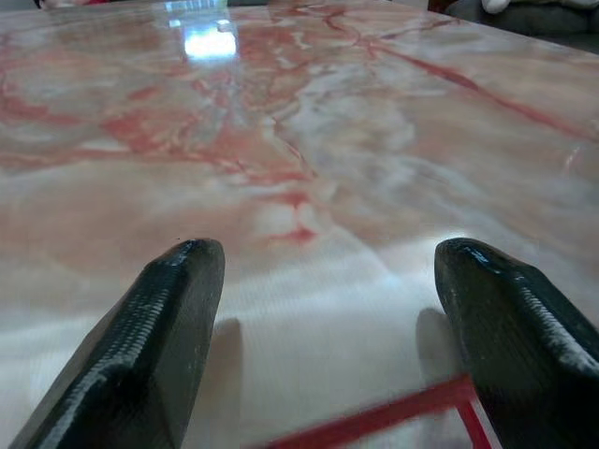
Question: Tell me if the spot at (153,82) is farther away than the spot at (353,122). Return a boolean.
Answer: true

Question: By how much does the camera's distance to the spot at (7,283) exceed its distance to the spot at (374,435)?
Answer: 3.9 cm

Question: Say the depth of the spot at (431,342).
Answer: 10.4 cm

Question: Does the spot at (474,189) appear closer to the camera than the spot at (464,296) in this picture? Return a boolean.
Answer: false

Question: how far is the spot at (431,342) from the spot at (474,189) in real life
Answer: 8.2 cm

